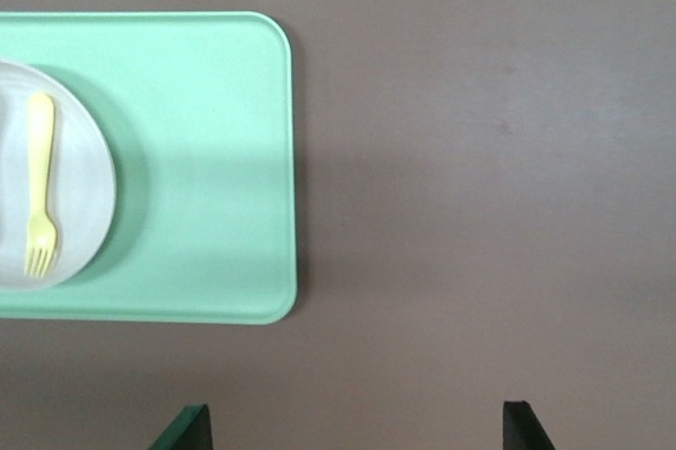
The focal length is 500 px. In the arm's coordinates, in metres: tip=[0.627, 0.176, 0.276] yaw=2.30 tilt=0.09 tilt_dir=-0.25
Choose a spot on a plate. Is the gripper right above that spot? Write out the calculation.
Plate: pixel (84, 182)
Spot straight below the gripper: (397, 246)
Gap right in the image ≈ -0.277 m
Gap up in the image ≈ 0.060 m
Image right, in the arm's axes = (cos(yaw), sin(yaw)) = (cos(2.30), sin(2.30)) = (-0.666, 0.746)
Image up, in the arm's axes = (-sin(yaw), cos(yaw)) = (-0.746, -0.666)
Move = gap right * image right + gap up * image up = -0.277 * (-0.666, 0.746) + 0.060 * (-0.746, -0.666) = (0.140, -0.247) m
Goal = tip + move = (0.627, 0.176) + (0.140, -0.247) = (0.767, -0.071) m
Distance to move = sqrt(0.140^2 + (-0.247)^2) = 0.284 m
Lined up (within 0.02 m)? 0.284 >= 0.02, so no
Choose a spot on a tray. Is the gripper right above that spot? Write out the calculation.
Tray: pixel (184, 90)
Spot straight below the gripper: (397, 246)
Gap right in the image ≈ -0.180 m
Gap up in the image ≈ 0.136 m
Image right, in the arm's axes = (cos(yaw), sin(yaw)) = (cos(2.30), sin(2.30)) = (-0.666, 0.746)
Image up, in the arm's axes = (-sin(yaw), cos(yaw)) = (-0.746, -0.666)
Move = gap right * image right + gap up * image up = -0.180 * (-0.666, 0.746) + 0.136 * (-0.746, -0.666) = (0.018, -0.225) m
Goal = tip + move = (0.627, 0.176) + (0.018, -0.225) = (0.645, -0.049) m
Distance to move = sqrt(0.018^2 + (-0.225)^2) = 0.226 m
Lined up (within 0.02 m)? 0.226 >= 0.02, so no
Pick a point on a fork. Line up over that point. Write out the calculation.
Fork: pixel (41, 246)
Spot straight below the gripper: (397, 246)
Gap right in the image ≈ -0.317 m
Gap up in the image ≈ 0.003 m
Image right, in the arm's axes = (cos(yaw), sin(yaw)) = (cos(2.30), sin(2.30)) = (-0.666, 0.746)
Image up, in the arm's axes = (-sin(yaw), cos(yaw)) = (-0.746, -0.666)
Move = gap right * image right + gap up * image up = -0.317 * (-0.666, 0.746) + 0.003 * (-0.746, -0.666) = (0.209, -0.238) m
Goal = tip + move = (0.627, 0.176) + (0.209, -0.238) = (0.836, -0.062) m
Distance to move = sqrt(0.209^2 + (-0.238)^2) = 0.317 m
Already lined up (within 0.02 m)? 0.317 >= 0.02, so no
